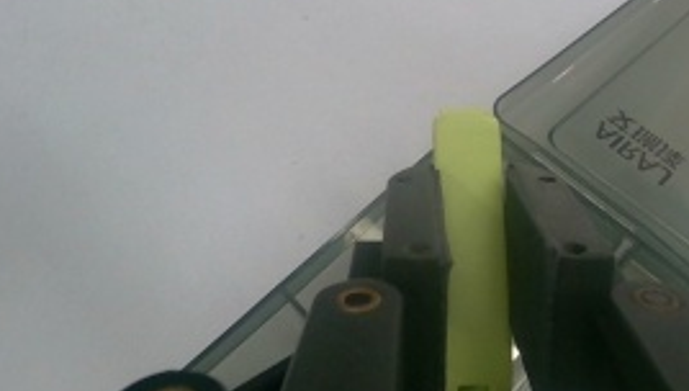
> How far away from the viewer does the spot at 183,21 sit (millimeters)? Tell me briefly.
From the lens, the spot at 183,21 is about 231 mm away.
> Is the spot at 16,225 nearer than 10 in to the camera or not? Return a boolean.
true
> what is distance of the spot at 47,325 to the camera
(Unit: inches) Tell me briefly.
The depth of the spot at 47,325 is 7.1 in.
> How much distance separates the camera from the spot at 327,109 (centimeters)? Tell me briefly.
The estimated depth of the spot at 327,109 from the camera is 20.1 cm.
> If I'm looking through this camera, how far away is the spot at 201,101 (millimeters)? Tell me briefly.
The z-distance from the camera to the spot at 201,101 is 211 mm.
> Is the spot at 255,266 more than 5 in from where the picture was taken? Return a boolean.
true
